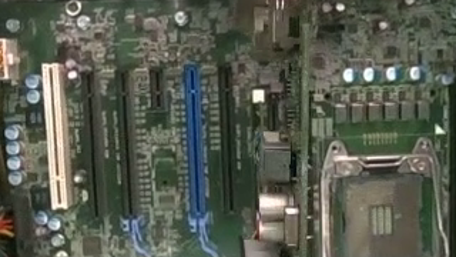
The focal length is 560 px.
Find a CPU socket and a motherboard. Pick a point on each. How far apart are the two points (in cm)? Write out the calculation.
CPU socket: pixel (382, 223), depth ≈ 35.7 cm
Motherboard: pixel (154, 132), depth ≈ 34.6 cm
Difference across the image ≈ 15.4 cm
Depth difference = 35.7 − 34.6 = 1.1 cm
Distance = √(difference across the image² + depth difference²) = √(15.4² + 1.1²) = 15.4 cm
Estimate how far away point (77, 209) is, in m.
0.347
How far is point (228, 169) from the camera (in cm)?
34.5
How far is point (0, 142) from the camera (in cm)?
34.0
